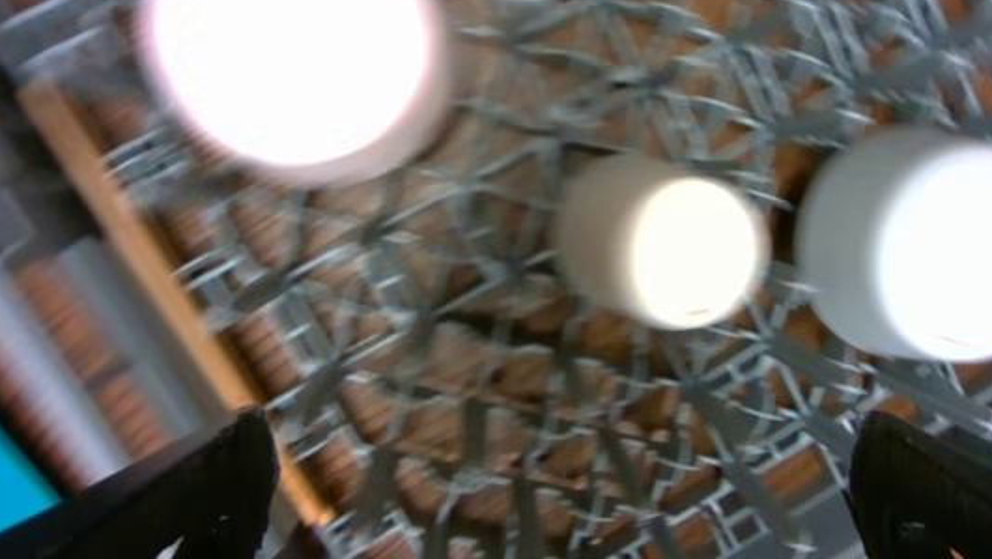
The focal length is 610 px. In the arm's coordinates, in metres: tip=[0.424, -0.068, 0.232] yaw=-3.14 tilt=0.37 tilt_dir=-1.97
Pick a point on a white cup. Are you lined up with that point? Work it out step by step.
White cup: pixel (933, 238)
Spot straight below the gripper: (498, 249)
Offset right in the picture ≈ 0.180 m
Offset up in the picture ≈ 0.014 m
Picture right, in the arm's axes = (cos(yaw), sin(yaw)) = (cos(-3.14), sin(-3.14)) = (-1.000, -0.002)
Picture up, in the arm's axes = (-sin(yaw), cos(yaw)) = (0.002, -1.000)
Move = offset right * picture right + offset up * picture up = 0.180 * (-1.000, -0.002) + 0.014 * (0.002, -1.000) = (-0.180, -0.014) m
Goal = tip + move = (0.424, -0.068) + (-0.180, -0.014) = (0.244, -0.082) m
Length of the move = sqrt((-0.180)^2 + (-0.014)^2) = 0.181 m
Lined up (within 0.02 m)? 0.181 >= 0.02, so no
